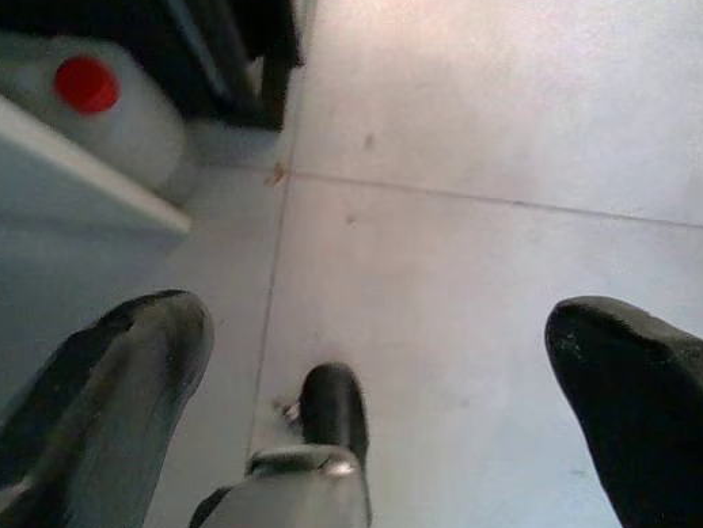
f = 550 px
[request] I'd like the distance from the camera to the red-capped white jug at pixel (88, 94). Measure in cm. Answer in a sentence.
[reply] The red-capped white jug at pixel (88, 94) has a depth from the camera of 42.4 cm.
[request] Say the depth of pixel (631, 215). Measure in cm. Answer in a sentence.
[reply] The depth of pixel (631, 215) is 65.6 cm.
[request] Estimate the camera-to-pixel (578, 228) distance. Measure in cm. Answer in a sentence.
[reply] The depth of pixel (578, 228) is 62.7 cm.
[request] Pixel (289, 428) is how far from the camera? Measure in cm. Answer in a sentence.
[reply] Seen from the camera, pixel (289, 428) lies at a depth of 62.3 cm.
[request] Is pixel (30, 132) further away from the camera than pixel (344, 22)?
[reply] nope
